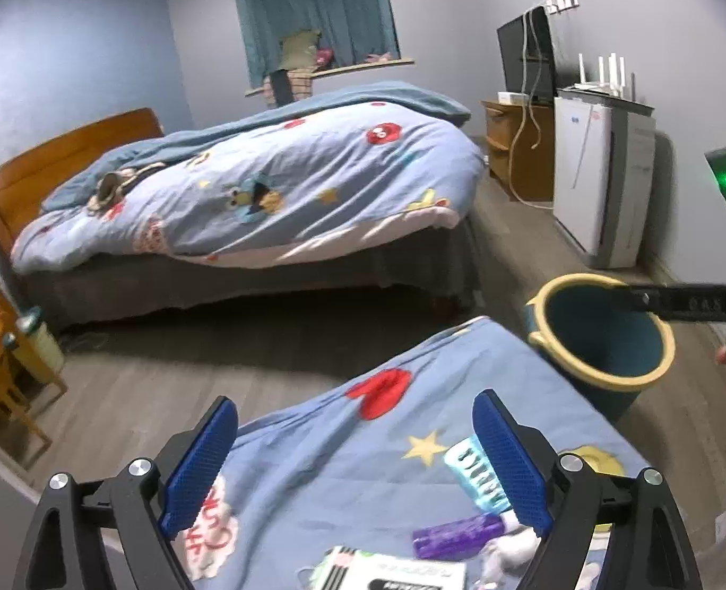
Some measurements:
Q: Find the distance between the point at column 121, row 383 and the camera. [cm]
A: 84
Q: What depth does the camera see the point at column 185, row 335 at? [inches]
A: 39
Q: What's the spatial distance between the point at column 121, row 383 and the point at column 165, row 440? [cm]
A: 36
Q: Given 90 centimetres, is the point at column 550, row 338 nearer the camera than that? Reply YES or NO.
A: YES
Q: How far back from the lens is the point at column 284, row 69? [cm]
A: 269
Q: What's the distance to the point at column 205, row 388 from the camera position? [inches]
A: 31
